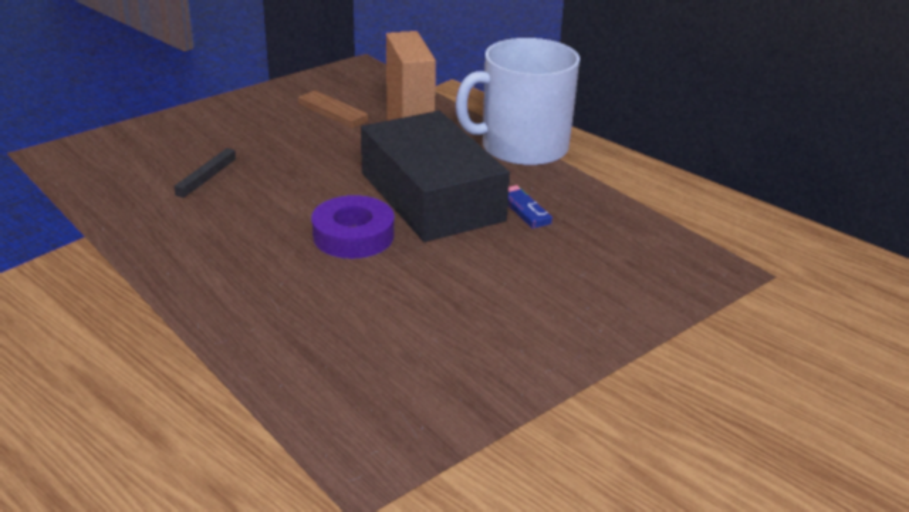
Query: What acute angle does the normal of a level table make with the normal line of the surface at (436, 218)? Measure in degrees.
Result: Around 90 deg
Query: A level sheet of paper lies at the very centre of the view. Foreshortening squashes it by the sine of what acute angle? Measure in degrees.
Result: Around 34 deg
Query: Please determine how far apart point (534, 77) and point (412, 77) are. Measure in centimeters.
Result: Around 11.1 centimeters
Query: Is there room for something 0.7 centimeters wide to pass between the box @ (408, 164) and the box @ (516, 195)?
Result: Yep
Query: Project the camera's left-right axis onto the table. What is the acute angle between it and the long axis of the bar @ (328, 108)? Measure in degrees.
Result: Around 42 deg
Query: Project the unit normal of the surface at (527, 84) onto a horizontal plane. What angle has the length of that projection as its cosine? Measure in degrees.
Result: Around 0 deg
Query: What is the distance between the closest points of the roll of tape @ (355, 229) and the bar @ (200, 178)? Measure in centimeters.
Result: Around 12.7 centimeters
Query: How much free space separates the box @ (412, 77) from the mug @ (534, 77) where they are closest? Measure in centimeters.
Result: Around 2.0 centimeters
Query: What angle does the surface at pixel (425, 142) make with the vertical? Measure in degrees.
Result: Around 90 deg
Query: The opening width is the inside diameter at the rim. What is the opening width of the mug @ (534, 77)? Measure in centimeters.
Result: Around 8.2 centimeters
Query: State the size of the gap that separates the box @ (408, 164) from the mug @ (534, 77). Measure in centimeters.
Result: Around 1.8 centimeters
